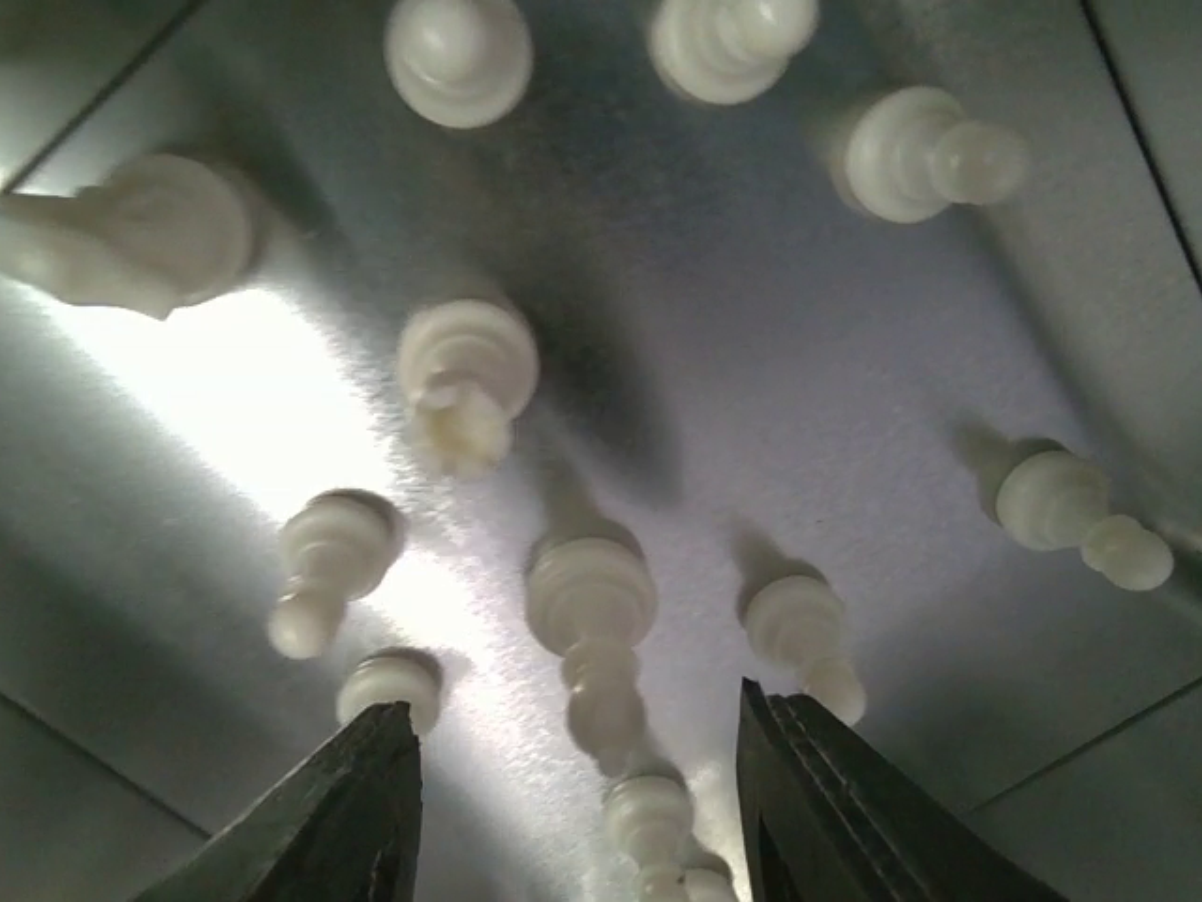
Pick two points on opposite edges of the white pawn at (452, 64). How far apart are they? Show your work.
True size ≈ 1.6 cm
Endpoints: (387, 64), (532, 64)
Size in the image = 532 − 387 = 145 px
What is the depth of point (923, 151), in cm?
9.1
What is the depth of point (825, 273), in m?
0.109
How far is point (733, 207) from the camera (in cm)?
10.4
